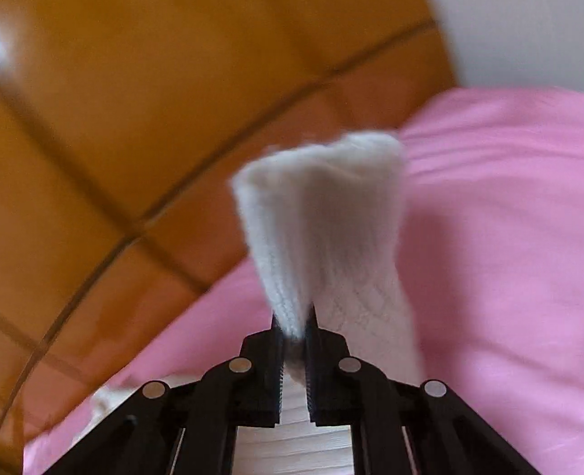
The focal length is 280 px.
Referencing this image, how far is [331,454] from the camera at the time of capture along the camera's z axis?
189 millimetres

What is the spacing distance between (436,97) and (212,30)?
51.9 centimetres

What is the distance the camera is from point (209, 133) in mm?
407

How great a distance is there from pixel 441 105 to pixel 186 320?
68.4 centimetres

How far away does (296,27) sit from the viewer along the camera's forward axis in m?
0.38

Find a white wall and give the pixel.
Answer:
(539, 9)

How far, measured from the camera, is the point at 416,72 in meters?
0.52

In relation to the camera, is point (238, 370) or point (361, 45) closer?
point (238, 370)

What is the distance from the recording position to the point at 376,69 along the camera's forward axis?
1.578 ft

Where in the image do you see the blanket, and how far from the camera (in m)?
(516, 235), 0.233 m

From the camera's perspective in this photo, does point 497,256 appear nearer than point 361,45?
Yes

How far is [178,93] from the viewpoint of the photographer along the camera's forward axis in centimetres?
35.7

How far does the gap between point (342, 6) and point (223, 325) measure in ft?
2.00

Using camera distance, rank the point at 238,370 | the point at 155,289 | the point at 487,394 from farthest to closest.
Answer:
1. the point at 155,289
2. the point at 487,394
3. the point at 238,370

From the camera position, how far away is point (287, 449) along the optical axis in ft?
0.69

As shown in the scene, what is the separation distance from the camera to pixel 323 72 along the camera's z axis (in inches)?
17.35

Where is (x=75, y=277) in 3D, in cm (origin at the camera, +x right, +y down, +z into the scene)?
(-38.6, 6.9, 38.3)

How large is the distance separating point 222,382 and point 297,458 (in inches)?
8.44

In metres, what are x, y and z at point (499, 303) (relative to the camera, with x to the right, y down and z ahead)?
(0.196, 0.061, 0.205)
